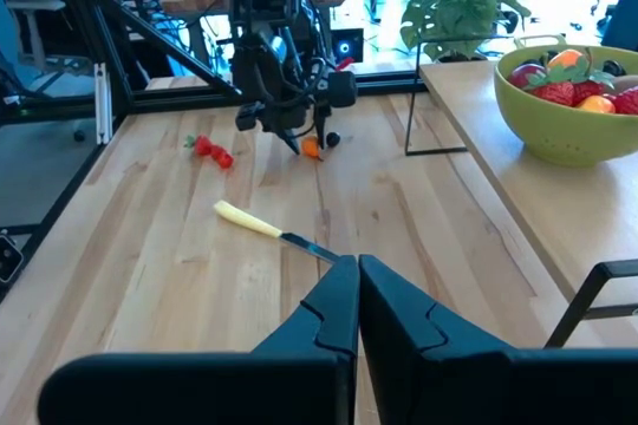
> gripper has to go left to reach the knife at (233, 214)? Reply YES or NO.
YES
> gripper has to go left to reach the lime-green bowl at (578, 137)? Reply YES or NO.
NO
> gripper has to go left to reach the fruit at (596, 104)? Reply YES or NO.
NO
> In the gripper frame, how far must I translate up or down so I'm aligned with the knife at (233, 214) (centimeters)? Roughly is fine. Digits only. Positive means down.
13
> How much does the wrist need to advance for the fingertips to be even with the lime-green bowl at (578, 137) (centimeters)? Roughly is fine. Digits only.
20
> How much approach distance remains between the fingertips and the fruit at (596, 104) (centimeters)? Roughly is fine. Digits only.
19
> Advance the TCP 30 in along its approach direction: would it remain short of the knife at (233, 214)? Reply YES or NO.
NO
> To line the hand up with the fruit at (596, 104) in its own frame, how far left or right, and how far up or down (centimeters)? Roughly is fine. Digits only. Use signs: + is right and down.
19, -3
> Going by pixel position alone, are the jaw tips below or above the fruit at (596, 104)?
below
